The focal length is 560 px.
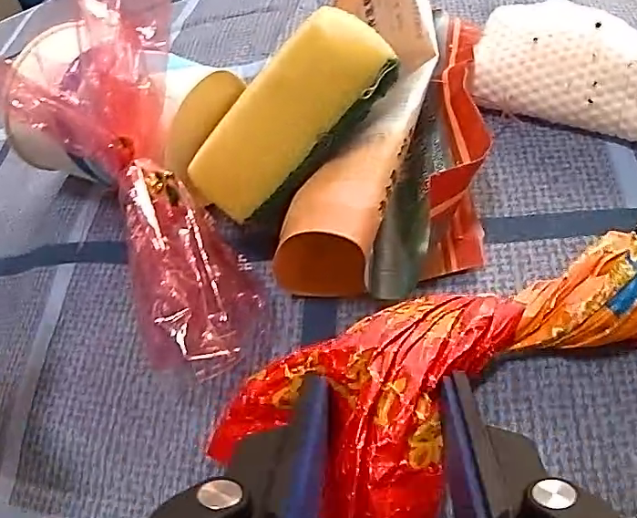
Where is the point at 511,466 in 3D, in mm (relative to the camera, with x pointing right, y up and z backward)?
(31, -34, -84)

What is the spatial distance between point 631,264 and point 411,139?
70mm

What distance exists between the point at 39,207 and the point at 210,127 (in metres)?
0.12

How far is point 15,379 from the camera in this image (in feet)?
0.59

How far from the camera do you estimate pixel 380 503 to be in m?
0.11

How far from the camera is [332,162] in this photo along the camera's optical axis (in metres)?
0.16

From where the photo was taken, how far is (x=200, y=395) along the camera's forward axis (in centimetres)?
16.0

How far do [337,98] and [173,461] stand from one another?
112mm

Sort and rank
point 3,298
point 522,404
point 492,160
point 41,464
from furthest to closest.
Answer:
point 3,298 → point 492,160 → point 41,464 → point 522,404

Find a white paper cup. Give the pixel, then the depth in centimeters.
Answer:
(49, 117), 15.8 centimeters

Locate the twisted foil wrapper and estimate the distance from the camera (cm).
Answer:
(496,345), 12.6 cm

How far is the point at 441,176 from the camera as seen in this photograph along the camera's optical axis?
5.53 inches

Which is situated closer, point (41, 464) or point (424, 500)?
point (424, 500)

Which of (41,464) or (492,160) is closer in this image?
(41,464)

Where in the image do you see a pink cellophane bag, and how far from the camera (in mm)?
(159, 217), 151 mm

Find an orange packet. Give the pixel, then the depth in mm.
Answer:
(359, 162), 151 mm

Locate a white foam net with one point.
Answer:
(614, 80)

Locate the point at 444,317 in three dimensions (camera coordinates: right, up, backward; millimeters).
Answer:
(29, -14, -126)

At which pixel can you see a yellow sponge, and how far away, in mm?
(286,108), 156 mm

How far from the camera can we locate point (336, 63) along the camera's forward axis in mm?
150

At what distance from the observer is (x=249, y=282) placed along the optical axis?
0.17 meters

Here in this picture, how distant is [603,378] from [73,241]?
0.20 metres

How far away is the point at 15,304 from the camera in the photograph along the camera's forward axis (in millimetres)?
206
